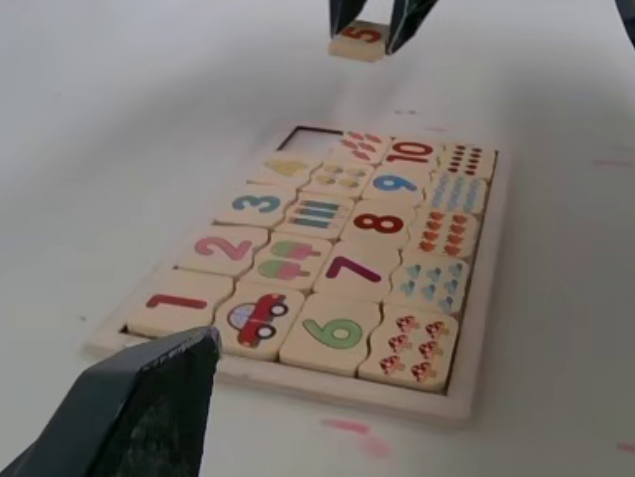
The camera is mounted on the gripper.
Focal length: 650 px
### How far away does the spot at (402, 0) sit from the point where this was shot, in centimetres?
About 35.6 centimetres.

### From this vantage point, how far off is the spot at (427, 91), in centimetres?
About 42.5 centimetres.

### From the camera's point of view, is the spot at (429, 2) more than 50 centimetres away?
No.

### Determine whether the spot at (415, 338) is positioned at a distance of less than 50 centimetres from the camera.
Yes.

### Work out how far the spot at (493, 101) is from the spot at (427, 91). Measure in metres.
About 0.044 metres.

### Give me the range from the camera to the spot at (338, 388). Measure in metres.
About 0.200 metres.

